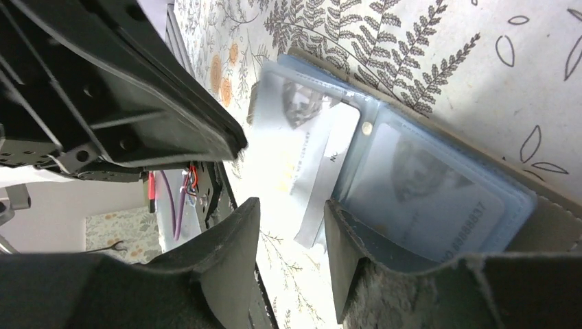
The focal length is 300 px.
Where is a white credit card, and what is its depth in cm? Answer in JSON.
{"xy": [427, 208], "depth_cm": 10.2}
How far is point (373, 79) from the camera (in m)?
0.13
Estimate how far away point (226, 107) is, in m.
0.29
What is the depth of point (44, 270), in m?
0.03
